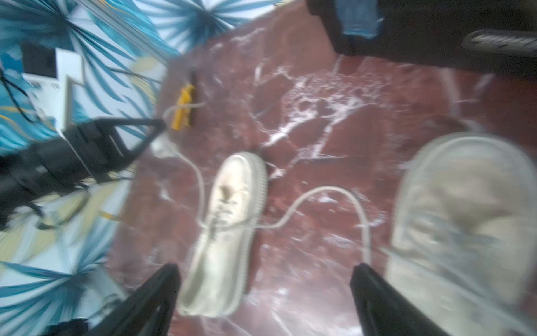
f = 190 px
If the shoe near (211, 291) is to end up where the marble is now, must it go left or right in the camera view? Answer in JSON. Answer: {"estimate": "right"}
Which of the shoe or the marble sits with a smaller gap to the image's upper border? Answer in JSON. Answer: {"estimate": "the marble"}
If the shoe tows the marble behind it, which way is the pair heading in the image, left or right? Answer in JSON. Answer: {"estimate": "left"}
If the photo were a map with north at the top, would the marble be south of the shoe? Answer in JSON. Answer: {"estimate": "no"}
